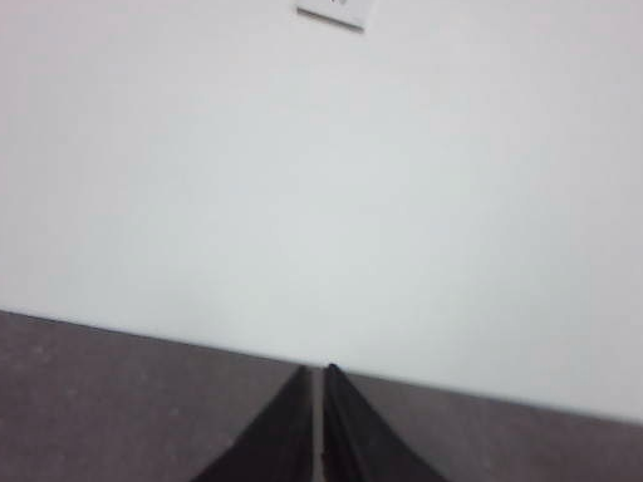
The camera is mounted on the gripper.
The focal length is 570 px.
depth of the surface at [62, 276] Around 29.5 inches.
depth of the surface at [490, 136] Around 30.7 inches.
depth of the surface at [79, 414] Around 24.2 inches.
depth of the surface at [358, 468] Around 3.2 inches.
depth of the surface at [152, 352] Around 29.8 inches.
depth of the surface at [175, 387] Around 27.7 inches.
